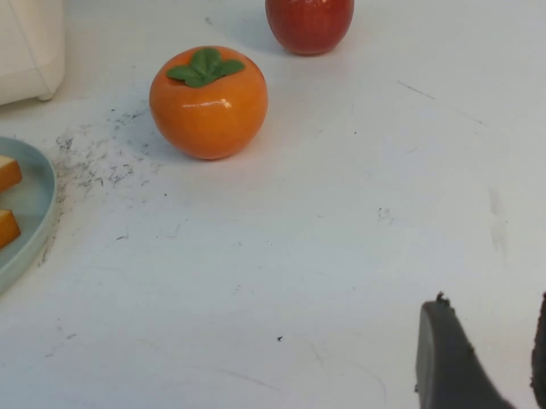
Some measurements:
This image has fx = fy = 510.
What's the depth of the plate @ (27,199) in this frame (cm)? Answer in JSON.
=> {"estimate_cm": 36.0}
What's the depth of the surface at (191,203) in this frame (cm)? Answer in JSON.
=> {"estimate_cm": 34.9}
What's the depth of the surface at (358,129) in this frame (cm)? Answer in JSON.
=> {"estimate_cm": 39.7}
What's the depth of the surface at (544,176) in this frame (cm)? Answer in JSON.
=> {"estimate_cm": 33.7}
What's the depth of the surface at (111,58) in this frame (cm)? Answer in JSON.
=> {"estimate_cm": 52.6}
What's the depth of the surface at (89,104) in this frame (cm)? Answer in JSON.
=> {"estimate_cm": 46.1}
